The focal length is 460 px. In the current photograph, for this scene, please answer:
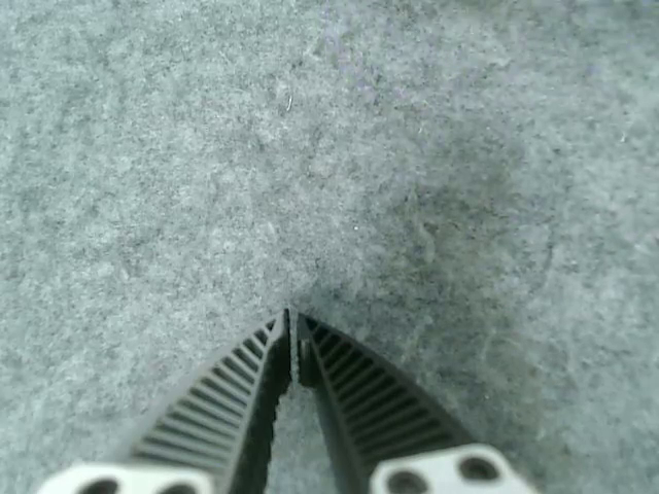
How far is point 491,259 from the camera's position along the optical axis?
0.160 meters

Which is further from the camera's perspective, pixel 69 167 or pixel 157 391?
pixel 69 167

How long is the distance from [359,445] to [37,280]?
13.3 cm

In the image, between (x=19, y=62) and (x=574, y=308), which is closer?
(x=574, y=308)

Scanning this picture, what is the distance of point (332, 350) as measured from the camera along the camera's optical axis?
109mm

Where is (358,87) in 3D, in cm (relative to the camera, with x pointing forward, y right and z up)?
(17.8, 1.2, 6.1)

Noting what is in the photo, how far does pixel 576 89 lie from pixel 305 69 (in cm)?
10.3

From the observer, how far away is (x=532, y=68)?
0.589ft

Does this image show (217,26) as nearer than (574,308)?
No

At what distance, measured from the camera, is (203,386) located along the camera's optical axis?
9.7 cm

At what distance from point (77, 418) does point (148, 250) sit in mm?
57

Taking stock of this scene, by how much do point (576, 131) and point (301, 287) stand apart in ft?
0.382

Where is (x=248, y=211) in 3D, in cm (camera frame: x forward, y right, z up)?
(16.5, -2.8, 1.3)

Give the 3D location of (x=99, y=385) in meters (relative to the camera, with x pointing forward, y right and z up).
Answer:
(0.149, -0.073, -0.044)

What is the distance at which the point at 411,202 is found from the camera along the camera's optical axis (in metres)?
0.166

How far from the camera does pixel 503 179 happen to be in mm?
168

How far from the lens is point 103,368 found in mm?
151

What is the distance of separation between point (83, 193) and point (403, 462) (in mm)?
148

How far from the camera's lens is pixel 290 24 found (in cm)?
18.6

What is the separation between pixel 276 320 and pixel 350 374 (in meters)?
0.036

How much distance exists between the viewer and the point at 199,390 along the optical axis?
0.095 metres
